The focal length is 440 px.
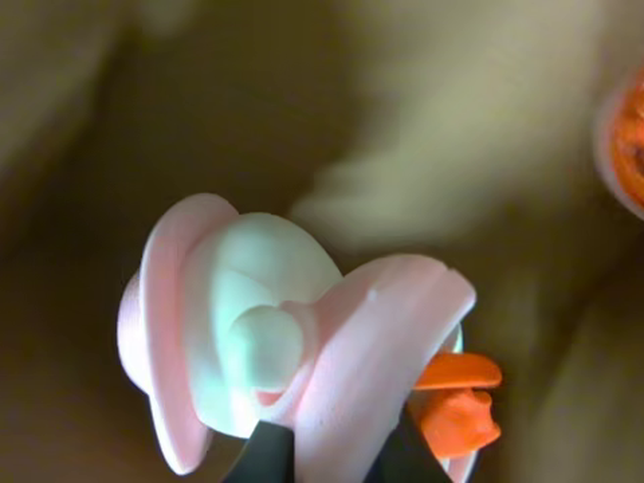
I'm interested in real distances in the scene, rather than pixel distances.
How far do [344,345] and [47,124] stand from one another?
127 millimetres

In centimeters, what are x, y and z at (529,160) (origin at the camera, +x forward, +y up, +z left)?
(14.6, 2.7, -6.9)

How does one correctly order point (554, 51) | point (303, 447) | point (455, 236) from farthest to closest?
point (455, 236), point (554, 51), point (303, 447)

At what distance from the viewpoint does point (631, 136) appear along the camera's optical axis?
12.1cm

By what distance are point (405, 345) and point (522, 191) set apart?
92mm

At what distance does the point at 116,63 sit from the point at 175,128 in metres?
0.026

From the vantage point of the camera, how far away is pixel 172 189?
154 mm

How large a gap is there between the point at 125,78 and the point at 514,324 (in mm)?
169

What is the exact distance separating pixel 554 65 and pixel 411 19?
0.151ft

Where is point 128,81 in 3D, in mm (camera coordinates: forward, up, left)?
(138, 52, 63)

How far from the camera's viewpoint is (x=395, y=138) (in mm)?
145

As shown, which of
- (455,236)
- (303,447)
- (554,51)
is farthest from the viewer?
(455,236)

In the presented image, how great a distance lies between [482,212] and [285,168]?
2.81 inches

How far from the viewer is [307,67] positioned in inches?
5.33

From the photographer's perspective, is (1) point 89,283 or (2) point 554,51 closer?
(2) point 554,51

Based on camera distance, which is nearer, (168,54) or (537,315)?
(168,54)

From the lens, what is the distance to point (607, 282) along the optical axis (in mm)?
167

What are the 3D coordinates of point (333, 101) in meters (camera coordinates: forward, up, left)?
(0.140, 0.045, -0.004)

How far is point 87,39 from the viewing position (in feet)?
0.435

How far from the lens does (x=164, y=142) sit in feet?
0.482

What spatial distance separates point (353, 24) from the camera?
13.0 cm

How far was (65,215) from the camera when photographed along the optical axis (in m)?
0.159

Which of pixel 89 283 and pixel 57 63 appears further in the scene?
pixel 89 283
